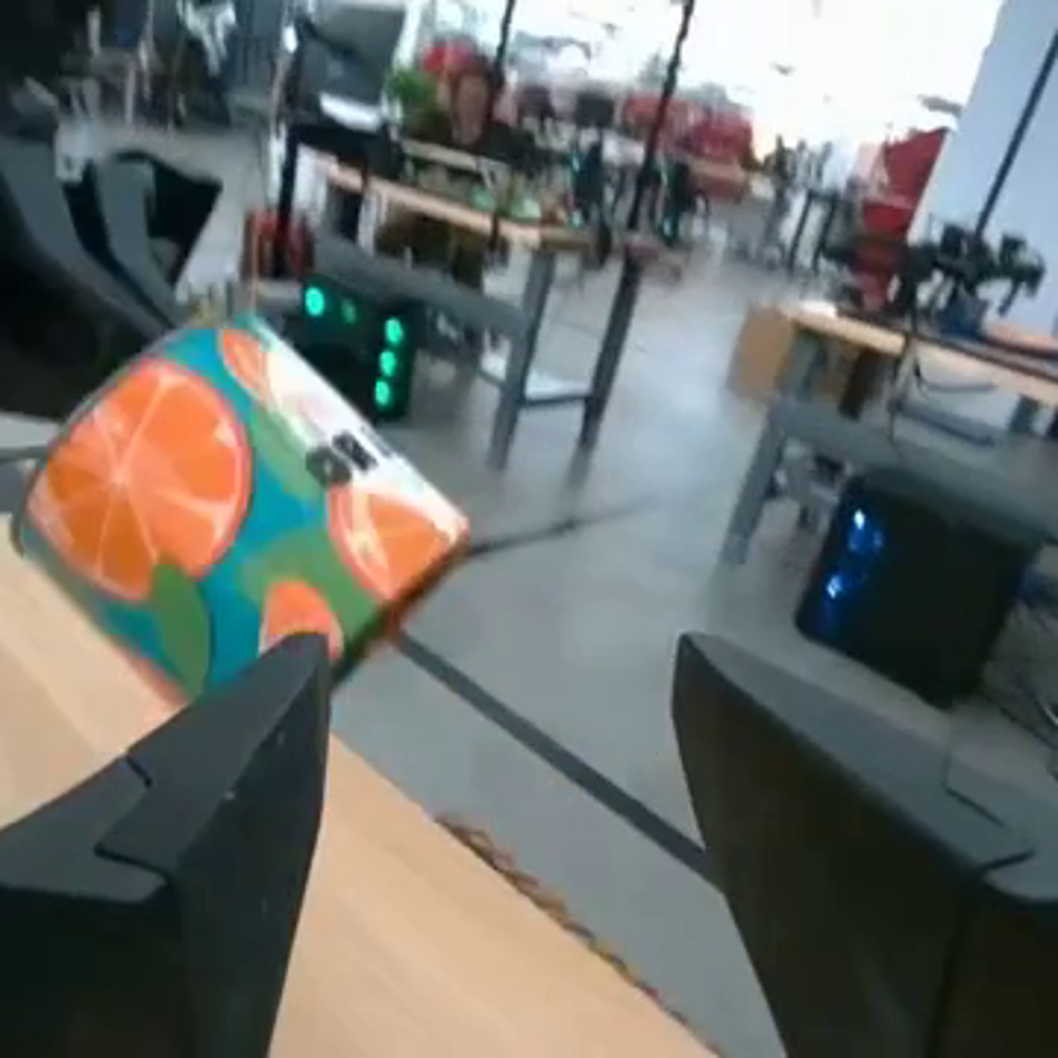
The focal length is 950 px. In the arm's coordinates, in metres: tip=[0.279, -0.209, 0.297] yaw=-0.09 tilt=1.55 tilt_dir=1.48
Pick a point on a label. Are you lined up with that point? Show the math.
Label: pixel (230, 527)
Going straight down, the gripper lands: below the picture
Offset right in the picture ≈ -0.040 m
Offset up in the picture ≈ 0.046 m
Picture right, in the arm's axes = (cos(yaw), sin(yaw)) = (cos(-0.09), sin(-0.09)) = (0.996, -0.090)
Picture up, in the arm's axes = (-sin(yaw), cos(yaw)) = (0.090, 0.996)
Move = offset right * picture right + offset up * picture up = -0.040 * (0.996, -0.090) + 0.046 * (0.090, 0.996) = (-0.036, 0.049) m
Target = tip + move = (0.279, -0.209) + (-0.036, 0.049) = (0.243, -0.160) m
Length of the move = sqrt((-0.036)^2 + 0.049^2) = 0.061 m
Lined up (within 0.02 m)? 0.061 >= 0.02, so no
